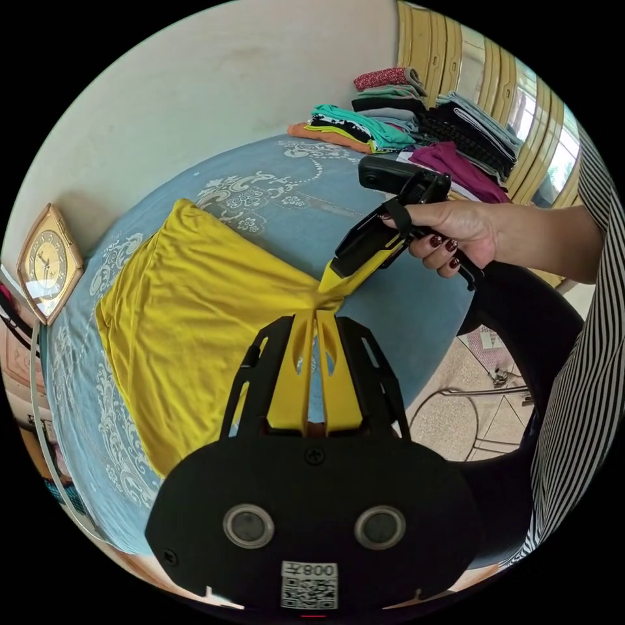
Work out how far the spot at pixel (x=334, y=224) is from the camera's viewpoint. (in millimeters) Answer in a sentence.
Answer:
It's 327 millimetres away.
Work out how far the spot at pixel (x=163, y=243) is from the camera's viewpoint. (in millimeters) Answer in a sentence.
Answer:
It's 286 millimetres away.
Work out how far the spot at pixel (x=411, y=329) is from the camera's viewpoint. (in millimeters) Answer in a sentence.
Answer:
It's 243 millimetres away.
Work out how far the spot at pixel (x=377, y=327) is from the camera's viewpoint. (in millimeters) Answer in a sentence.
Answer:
It's 243 millimetres away.
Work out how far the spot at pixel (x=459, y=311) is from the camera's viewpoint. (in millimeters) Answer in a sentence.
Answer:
It's 260 millimetres away.
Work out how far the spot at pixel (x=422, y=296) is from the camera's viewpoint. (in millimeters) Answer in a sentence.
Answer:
It's 266 millimetres away.
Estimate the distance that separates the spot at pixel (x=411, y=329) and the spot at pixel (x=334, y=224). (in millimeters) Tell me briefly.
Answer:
About 237 millimetres, straight-line.
